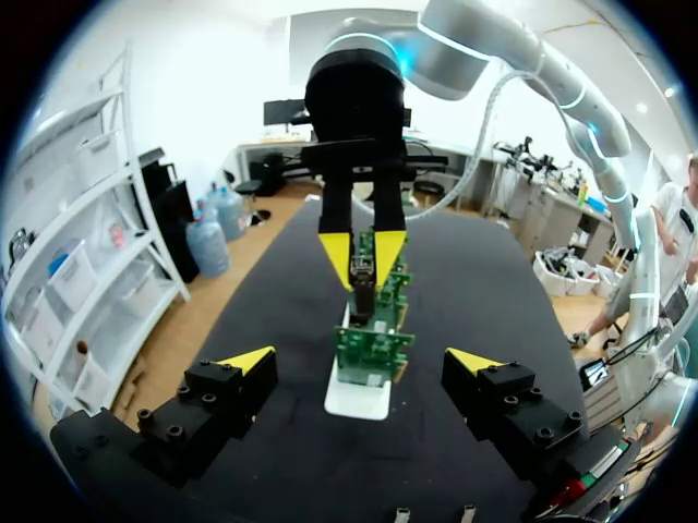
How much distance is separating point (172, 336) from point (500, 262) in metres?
1.69

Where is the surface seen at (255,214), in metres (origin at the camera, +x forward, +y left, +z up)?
(2.118, 1.039, 0.534)

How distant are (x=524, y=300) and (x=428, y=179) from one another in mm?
2330

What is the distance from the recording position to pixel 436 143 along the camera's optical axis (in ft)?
7.04

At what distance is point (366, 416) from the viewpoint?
0.25 metres

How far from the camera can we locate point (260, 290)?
412 mm

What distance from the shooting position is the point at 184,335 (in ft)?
3.54

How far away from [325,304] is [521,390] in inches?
14.14

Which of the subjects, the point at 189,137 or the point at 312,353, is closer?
the point at 312,353

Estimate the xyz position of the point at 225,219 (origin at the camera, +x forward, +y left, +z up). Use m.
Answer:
(1.730, 1.158, 0.412)

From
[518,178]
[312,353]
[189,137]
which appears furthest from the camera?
[518,178]

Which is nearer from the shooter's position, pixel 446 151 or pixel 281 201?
pixel 446 151

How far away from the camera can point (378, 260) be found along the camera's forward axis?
0.17 metres

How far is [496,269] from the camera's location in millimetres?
488

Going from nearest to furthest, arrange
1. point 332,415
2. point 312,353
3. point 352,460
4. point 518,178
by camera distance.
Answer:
point 352,460 < point 332,415 < point 312,353 < point 518,178

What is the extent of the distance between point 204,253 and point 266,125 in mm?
1979

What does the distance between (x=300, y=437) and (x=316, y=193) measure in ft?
9.03

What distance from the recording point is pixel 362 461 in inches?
7.88

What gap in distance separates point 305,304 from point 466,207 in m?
2.78

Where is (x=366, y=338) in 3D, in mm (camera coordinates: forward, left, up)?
(187, -7, -60)

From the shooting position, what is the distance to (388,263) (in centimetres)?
17.1

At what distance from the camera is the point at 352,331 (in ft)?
0.60

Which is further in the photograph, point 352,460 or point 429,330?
point 429,330
